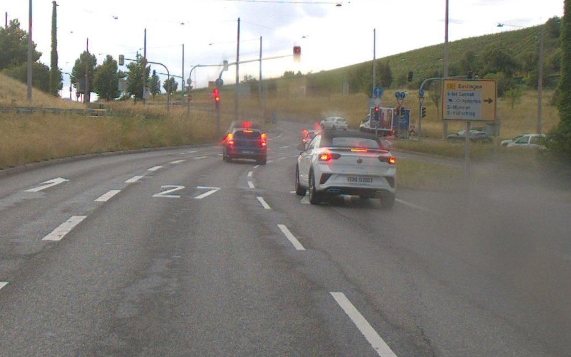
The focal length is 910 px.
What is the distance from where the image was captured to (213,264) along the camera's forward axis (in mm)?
10256

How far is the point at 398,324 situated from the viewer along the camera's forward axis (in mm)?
7466

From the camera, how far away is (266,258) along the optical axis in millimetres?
10679

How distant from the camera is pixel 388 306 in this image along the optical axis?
27.3 ft

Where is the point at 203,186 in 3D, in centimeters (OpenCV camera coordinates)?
(-218, 19, 2409)

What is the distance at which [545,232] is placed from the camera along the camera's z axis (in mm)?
15834

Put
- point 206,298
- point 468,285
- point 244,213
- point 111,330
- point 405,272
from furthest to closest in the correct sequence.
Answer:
1. point 244,213
2. point 405,272
3. point 468,285
4. point 206,298
5. point 111,330

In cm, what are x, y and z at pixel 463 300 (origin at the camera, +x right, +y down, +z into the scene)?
(165, 108, 876)

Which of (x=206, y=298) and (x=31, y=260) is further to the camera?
(x=31, y=260)

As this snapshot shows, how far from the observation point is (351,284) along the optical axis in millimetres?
9378

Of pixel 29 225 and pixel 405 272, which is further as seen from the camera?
pixel 29 225

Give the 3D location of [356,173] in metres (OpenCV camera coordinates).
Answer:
(1.42, -0.10, 18.56)

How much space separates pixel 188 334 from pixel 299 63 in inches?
2193

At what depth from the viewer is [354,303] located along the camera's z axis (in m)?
8.29

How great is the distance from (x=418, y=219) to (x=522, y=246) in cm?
384

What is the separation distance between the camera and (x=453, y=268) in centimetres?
1089

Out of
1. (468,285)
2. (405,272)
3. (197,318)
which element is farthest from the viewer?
(405,272)

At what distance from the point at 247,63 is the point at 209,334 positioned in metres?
57.6

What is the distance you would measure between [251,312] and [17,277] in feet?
8.71

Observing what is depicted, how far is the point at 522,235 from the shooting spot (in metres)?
15.1

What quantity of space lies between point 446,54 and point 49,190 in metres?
56.5

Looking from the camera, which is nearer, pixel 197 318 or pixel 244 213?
pixel 197 318

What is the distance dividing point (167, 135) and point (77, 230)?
39887 mm
